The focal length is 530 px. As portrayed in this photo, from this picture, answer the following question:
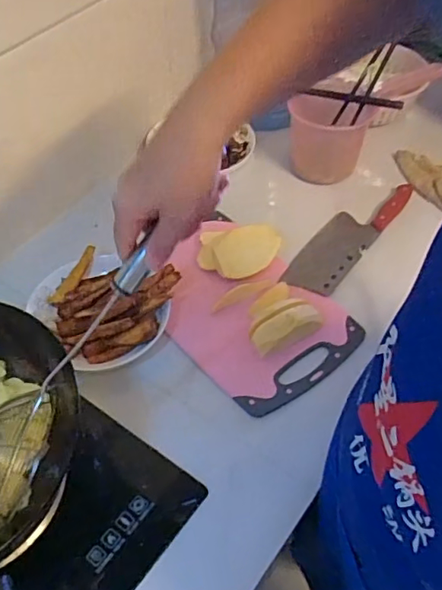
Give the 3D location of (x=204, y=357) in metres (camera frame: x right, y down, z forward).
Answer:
(-0.023, 0.086, 0.729)

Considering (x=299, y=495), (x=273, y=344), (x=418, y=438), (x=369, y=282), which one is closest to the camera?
(x=418, y=438)

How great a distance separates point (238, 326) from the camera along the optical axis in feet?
2.490

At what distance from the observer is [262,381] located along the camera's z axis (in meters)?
0.697

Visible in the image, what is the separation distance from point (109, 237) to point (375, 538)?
642 millimetres

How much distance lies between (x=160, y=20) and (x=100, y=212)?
13.59 inches

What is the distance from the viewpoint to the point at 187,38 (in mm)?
1031

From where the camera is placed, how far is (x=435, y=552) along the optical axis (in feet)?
1.028

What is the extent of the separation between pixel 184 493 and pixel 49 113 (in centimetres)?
58.4

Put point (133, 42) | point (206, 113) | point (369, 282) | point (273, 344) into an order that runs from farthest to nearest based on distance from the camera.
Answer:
point (133, 42), point (369, 282), point (273, 344), point (206, 113)

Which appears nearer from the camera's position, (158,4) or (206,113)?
(206,113)

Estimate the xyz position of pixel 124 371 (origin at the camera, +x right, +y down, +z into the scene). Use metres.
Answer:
(-0.129, 0.103, 0.702)

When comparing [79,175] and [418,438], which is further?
[79,175]

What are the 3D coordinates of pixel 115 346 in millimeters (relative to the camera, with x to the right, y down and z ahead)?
(-143, 69, 713)

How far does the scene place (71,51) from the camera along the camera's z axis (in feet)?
2.612

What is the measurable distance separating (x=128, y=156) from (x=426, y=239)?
54.4 centimetres

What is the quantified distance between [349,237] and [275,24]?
516mm

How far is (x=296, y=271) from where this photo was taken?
32.00 inches

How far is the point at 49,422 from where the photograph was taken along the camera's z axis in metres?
0.574

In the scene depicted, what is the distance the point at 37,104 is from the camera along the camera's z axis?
2.580ft

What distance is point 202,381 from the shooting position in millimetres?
702

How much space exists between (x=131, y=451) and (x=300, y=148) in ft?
1.816

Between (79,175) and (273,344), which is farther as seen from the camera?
(79,175)
